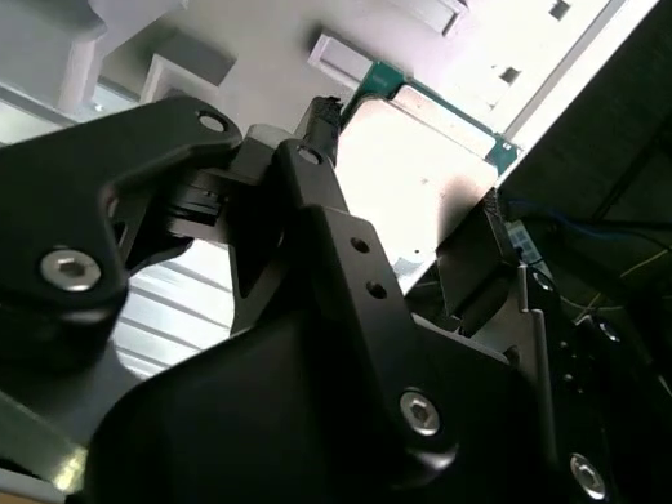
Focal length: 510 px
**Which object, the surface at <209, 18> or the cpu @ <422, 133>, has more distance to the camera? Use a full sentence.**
Comparing the surface at <209, 18> with the cpu @ <422, 133>, the object at greater depth is the surface at <209, 18>.

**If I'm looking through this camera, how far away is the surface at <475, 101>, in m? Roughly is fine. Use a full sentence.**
From where the picture was taken, the surface at <475, 101> is about 0.30 m away.

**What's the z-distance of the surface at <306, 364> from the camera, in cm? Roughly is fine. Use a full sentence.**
In camera coordinates, the surface at <306, 364> has a depth of 8 cm.

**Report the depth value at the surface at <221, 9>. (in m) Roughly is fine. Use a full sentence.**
The distance between the lens and the surface at <221, 9> is 0.27 m.

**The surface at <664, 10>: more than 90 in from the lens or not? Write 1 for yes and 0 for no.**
0

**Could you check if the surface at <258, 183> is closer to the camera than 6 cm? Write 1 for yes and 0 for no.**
0

